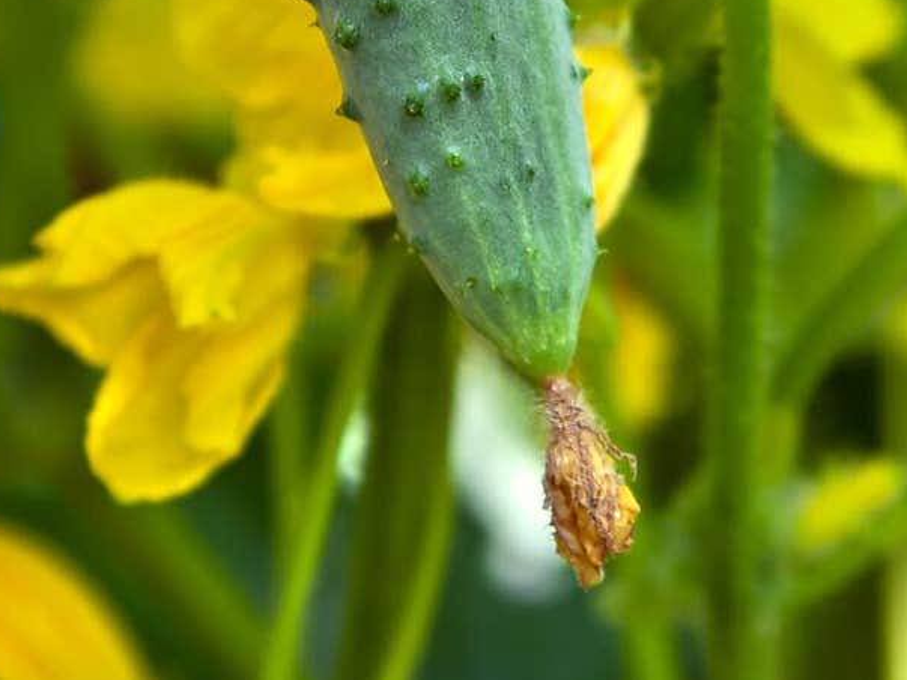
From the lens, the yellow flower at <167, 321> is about 42.9cm away.
